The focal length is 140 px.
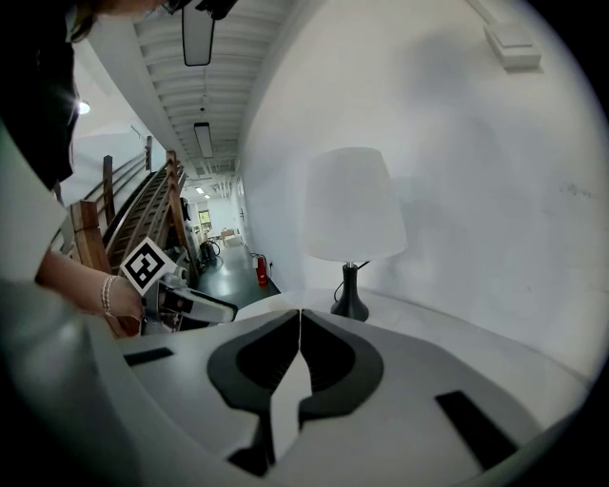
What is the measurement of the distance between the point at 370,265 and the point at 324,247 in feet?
1.007

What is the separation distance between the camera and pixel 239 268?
2.808m

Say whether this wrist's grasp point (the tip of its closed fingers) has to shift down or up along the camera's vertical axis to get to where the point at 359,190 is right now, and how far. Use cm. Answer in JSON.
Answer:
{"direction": "up", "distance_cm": 12.5}

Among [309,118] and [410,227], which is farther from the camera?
[309,118]

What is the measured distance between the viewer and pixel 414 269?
0.319 metres

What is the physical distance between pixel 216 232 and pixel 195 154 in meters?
2.381

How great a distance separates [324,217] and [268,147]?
1.222 metres

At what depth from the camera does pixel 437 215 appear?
0.252m

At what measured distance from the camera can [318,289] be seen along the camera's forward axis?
18.84 inches

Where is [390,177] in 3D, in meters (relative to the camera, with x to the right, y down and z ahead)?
(0.231, -0.171, 0.334)

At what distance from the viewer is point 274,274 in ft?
5.735

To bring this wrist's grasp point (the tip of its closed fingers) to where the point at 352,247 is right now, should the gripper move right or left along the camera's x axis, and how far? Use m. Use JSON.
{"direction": "right", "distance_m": 0.075}

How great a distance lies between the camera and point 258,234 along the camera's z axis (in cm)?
218.2

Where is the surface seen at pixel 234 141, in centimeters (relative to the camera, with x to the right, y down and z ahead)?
(-164.0, -236.3, 280.2)

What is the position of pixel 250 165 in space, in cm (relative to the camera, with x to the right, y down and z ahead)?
(-76.6, -108.2, 186.0)

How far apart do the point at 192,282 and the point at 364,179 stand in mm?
2818

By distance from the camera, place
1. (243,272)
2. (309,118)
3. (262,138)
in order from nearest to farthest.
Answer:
(309,118)
(262,138)
(243,272)

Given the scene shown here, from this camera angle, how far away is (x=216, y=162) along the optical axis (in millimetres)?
3629

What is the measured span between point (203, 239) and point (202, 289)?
256.1 cm

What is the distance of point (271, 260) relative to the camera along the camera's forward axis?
68.44 inches

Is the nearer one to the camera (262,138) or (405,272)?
(405,272)

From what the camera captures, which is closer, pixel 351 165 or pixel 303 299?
pixel 351 165

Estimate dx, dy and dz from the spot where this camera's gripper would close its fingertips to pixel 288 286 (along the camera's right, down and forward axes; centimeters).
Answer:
(-13.9, 37.7, 121.6)

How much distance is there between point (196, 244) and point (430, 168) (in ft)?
13.307

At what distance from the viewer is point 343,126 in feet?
1.376

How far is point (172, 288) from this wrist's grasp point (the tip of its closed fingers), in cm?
20.2

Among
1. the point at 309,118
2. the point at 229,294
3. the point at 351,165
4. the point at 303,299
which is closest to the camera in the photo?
the point at 351,165
